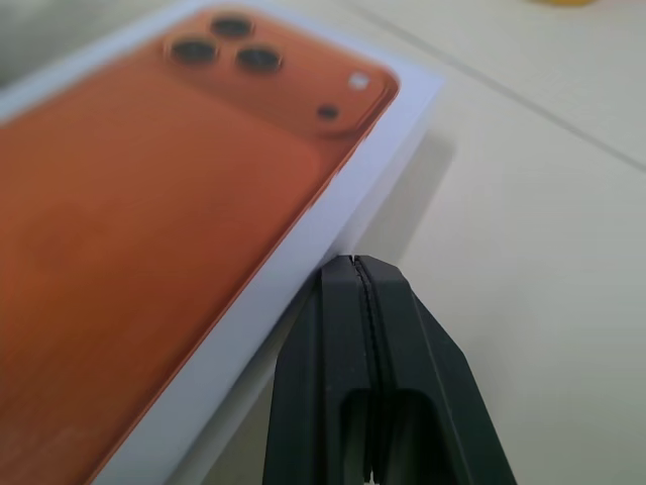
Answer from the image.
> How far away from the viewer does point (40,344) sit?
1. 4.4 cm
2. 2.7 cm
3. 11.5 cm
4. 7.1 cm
4.
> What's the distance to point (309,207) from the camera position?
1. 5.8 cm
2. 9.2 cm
2.
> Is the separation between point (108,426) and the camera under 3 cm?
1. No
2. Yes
1.
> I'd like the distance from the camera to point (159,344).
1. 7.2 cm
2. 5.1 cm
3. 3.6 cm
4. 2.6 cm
1.
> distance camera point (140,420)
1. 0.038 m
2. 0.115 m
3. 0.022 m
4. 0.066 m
4.
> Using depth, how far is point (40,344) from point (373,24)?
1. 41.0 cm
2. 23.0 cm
2.
